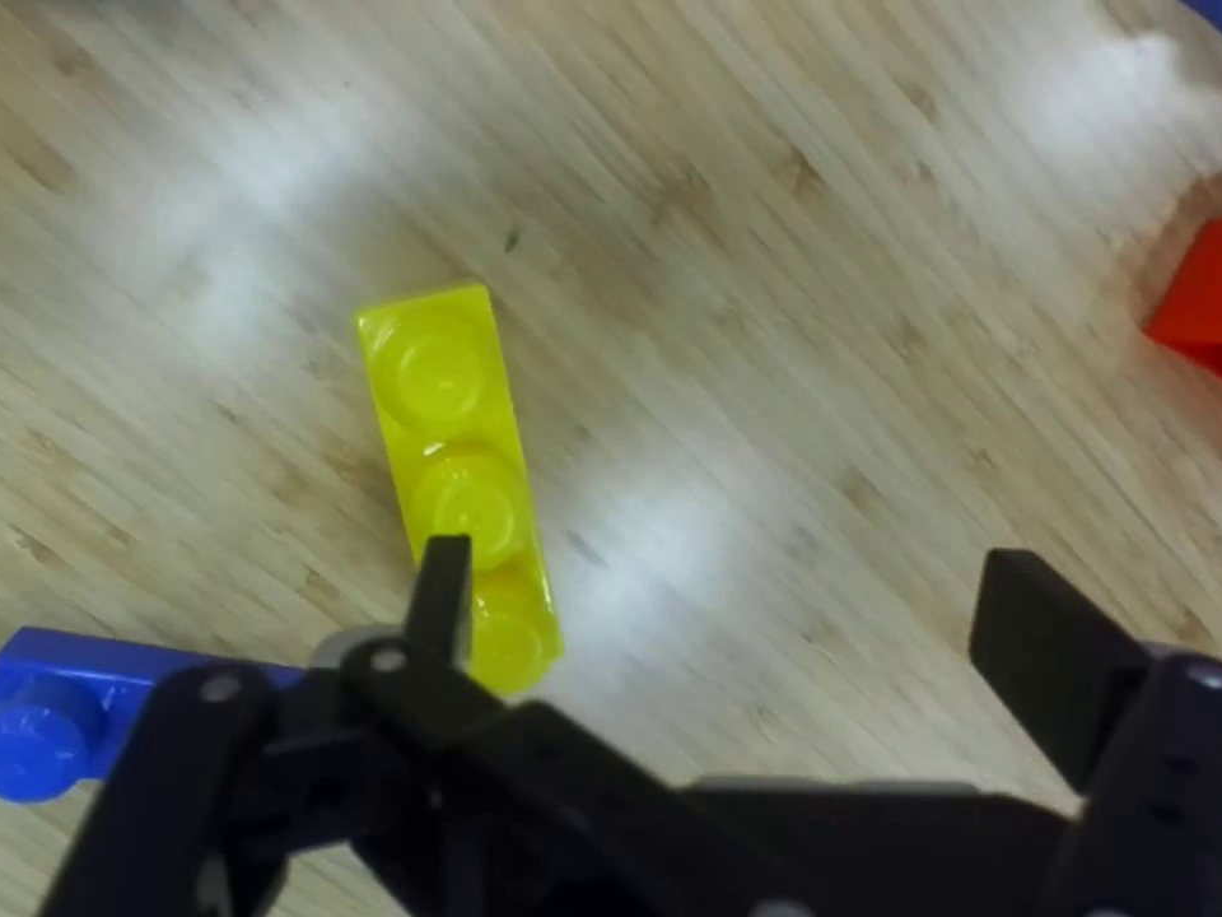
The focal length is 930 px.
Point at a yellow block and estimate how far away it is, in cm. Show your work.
Position in the image: (444, 394)
Endpoints: (399, 511), (528, 480)
Apparent size = sqrt((528 - 399)**2 + (511 - 480)**2) = 133 px
Real size ~ 2.9 cm
Depth = focal length * real size / apparent size = 930 * 2.9 / 133 = 20.3 cm
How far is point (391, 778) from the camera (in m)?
0.114
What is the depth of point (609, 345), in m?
0.252
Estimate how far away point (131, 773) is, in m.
0.092
